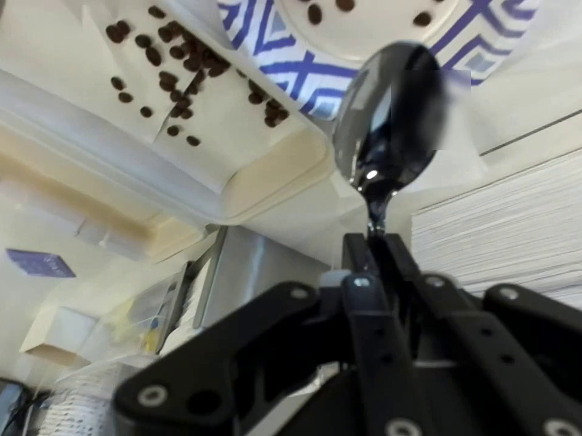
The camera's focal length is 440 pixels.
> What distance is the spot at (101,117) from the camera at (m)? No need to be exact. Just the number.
0.34
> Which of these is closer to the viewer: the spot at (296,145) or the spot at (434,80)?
spot at (434,80)
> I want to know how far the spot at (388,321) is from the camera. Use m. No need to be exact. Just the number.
0.10
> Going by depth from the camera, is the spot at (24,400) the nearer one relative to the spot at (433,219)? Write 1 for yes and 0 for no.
0
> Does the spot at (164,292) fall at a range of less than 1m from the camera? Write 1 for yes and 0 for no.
1
